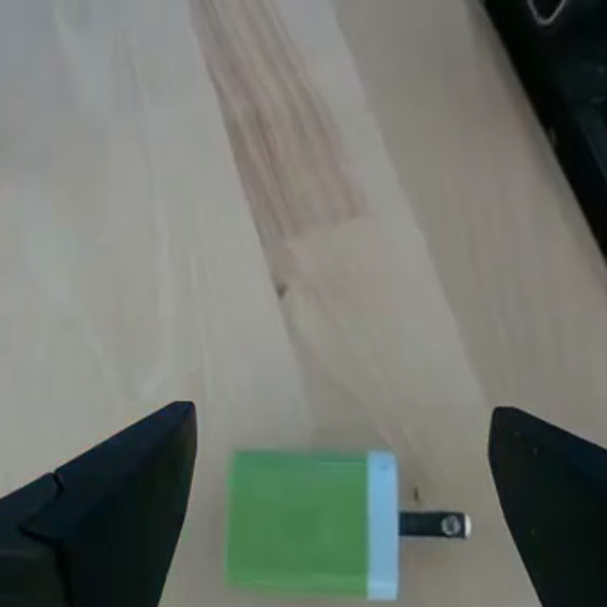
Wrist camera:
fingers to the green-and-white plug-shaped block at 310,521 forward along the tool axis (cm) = 2
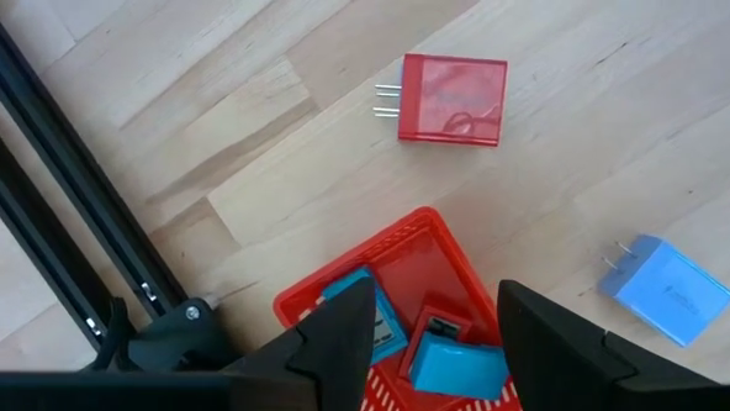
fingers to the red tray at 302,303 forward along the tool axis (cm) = 13
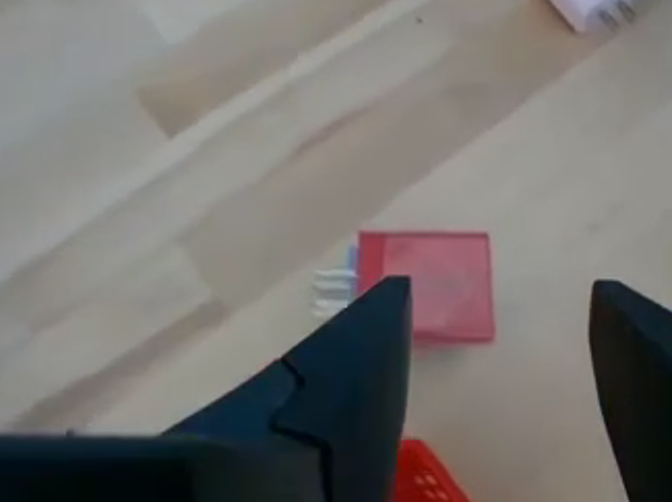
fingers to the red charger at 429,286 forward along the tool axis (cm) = 14
